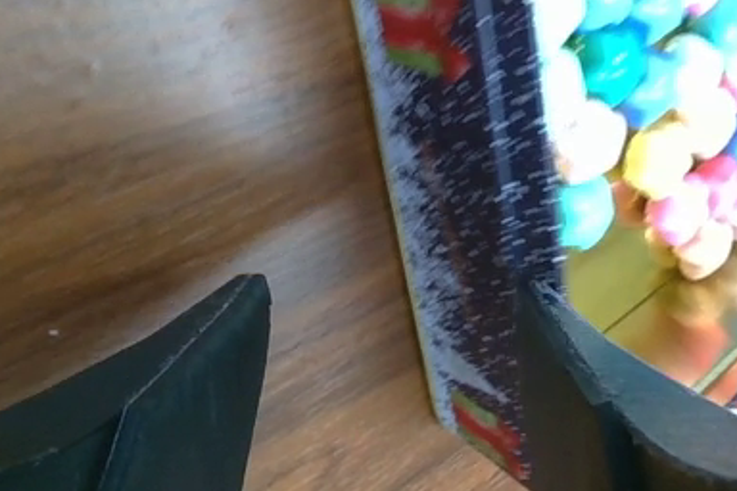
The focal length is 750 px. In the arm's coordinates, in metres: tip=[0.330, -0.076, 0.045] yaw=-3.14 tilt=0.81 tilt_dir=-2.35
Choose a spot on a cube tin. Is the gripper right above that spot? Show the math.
Cube tin: at (450, 204)
Spot straight below the gripper: (304, 238)
Gap right in the image ~ 0.024 m
Gap up in the image ~ 0.011 m
Image right, in the arm's axes = (cos(yaw), sin(yaw)) = (cos(-3.14), sin(-3.14)) = (-1.000, -0.002)
Image up, in the arm's axes = (-sin(yaw), cos(yaw)) = (0.002, -1.000)
Move = gap right * image right + gap up * image up = 0.024 * (-1.000, -0.002) + 0.011 * (0.002, -1.000) = (-0.024, -0.011) m
Target = tip + move = (0.330, -0.076) + (-0.024, -0.011) = (0.306, -0.087) m
Distance to move = sqrt((-0.024)**2 + (-0.011)**2) = 0.026 m
Lined up (within 0.02 m)? 0.026 >= 0.02, so no
